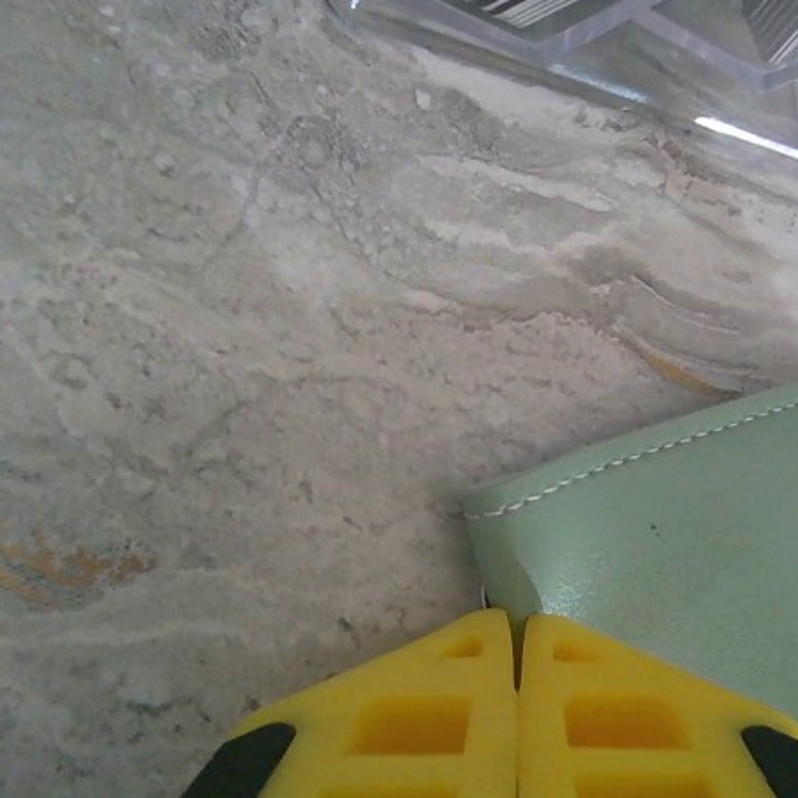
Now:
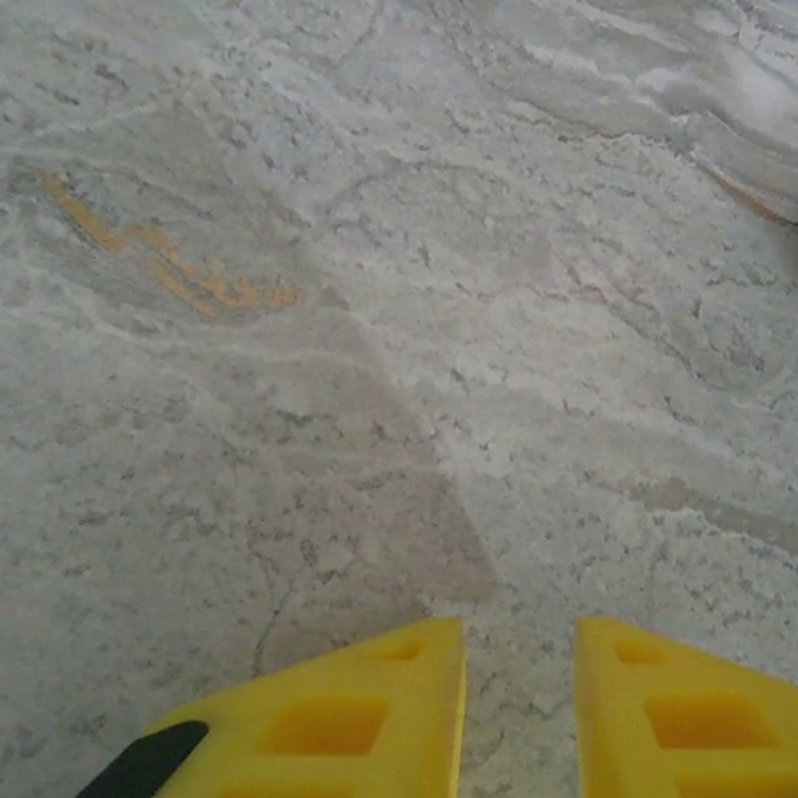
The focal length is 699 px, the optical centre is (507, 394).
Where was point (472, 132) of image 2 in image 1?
[363, 334]
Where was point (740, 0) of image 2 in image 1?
[667, 145]
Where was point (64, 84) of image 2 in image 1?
out of view
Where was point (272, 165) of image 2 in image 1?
[118, 405]
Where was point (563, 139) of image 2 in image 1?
[468, 328]
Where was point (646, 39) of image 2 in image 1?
[563, 201]
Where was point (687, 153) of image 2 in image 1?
[608, 327]
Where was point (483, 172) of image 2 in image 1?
[375, 381]
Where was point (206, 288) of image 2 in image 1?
[36, 568]
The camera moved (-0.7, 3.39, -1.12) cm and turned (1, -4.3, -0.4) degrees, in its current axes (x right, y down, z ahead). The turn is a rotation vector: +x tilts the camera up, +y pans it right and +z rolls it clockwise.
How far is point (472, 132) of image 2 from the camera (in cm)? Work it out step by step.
In image 1: (363, 334)
Lens distortion: small
Corrected for the turn = (363, 334) rotated by (-1, 4.3, 0.4) degrees = (417, 346)
Parallax in y = 346 − 132 = 214 px
Pixels from centre = 346 − 394 = -48 px
Depth = (focal length × move down − pixels from centre × move ahead) / parallax = (699 × 3.39 − (-48) × (-1.12)) / 214 = (2369.61 − 53.76) / 214 = 2315.85 / 214 = 10.8 cm
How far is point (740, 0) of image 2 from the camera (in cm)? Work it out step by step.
In image 1: (667, 145)
Lens distortion: small
Corrected for the turn = (667, 145) rotated by (-1, 4.3, 0.4) degrees = (724, 155)
Parallax in y = 155 − 0 = 155 px
Pixels from centre = 155 − 394 = -239 px
Depth = (focal length × move down − pixels from centre × move ahead) / parallax = (699 × 3.39 − (-239) × (-1.12)) / 155 = (2369.61 − 267.68) / 155 = 2101.93 / 155 = 13.6 cm
